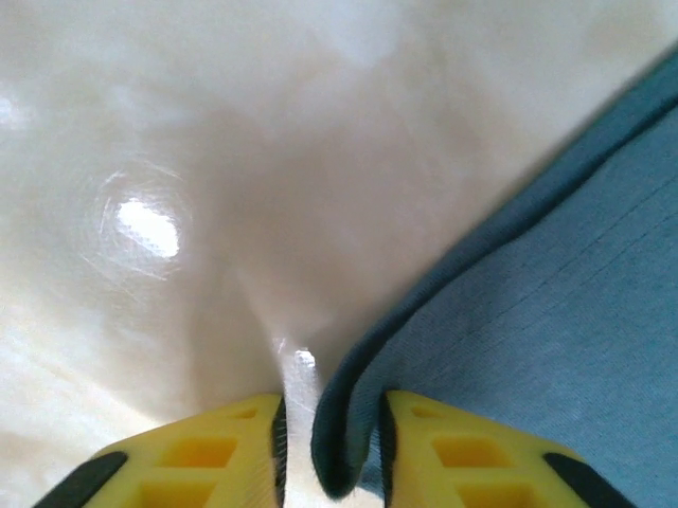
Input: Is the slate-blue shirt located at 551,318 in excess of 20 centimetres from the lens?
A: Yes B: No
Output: B
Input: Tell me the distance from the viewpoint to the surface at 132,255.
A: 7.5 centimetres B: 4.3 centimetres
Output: A
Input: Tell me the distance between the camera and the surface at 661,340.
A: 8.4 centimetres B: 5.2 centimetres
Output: A
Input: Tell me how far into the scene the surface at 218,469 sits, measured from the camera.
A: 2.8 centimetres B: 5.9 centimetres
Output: B
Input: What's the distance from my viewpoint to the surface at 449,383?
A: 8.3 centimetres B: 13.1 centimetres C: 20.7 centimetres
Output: A
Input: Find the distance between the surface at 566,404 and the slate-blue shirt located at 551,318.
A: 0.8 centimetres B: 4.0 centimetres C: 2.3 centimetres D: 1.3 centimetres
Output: C
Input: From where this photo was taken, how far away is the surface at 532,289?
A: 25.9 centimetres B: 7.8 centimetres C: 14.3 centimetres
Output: B
